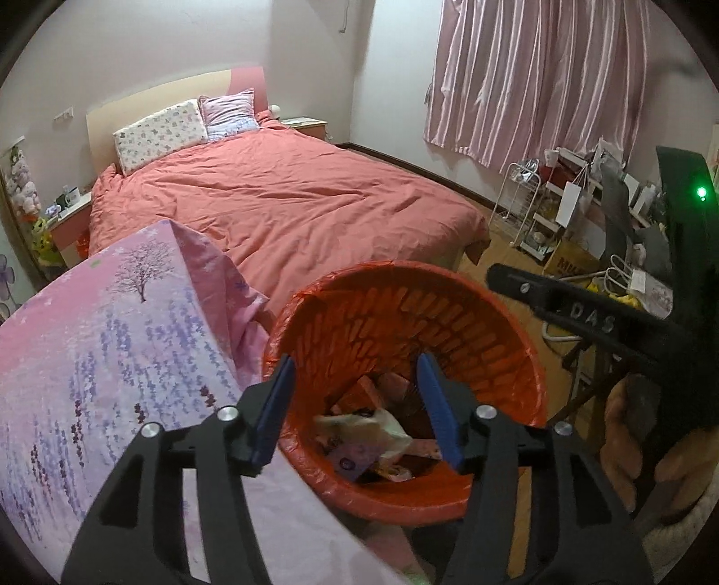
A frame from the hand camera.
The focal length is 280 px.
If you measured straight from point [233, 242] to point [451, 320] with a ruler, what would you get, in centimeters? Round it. roughly 64 centimeters
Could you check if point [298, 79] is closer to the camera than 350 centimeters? Yes.
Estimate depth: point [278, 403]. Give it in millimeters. The depth is 92 millimeters.
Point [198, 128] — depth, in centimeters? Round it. Roughly 141 centimeters from the viewpoint.
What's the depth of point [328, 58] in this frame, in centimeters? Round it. Estimated at 190 centimeters.
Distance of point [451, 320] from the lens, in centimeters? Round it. 33 centimeters from the camera.
